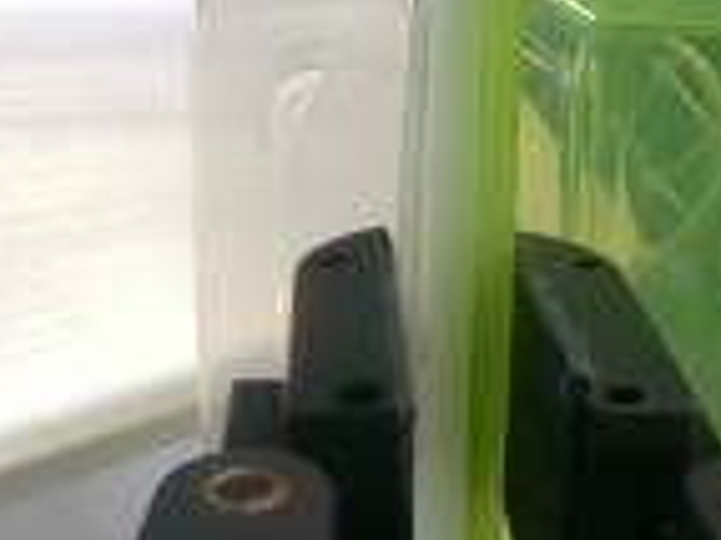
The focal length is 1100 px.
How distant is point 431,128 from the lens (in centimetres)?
10.4

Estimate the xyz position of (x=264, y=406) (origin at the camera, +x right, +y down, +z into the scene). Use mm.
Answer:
(-8, 12, 93)

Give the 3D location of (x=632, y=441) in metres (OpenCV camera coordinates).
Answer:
(0.020, 0.013, 0.080)

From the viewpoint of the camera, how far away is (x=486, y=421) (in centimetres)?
10.5

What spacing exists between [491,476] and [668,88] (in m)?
0.106

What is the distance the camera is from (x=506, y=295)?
0.345 feet

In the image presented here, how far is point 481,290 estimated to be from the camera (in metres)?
0.103

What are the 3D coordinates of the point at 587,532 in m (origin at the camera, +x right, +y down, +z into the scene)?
(0.017, 0.020, 0.082)

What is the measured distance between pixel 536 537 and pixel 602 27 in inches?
4.40

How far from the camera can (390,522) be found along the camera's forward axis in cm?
8.2

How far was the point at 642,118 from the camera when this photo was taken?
0.621 ft

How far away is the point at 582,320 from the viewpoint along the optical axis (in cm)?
9.4

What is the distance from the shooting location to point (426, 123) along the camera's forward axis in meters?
0.104

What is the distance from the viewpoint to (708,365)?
21.2 centimetres
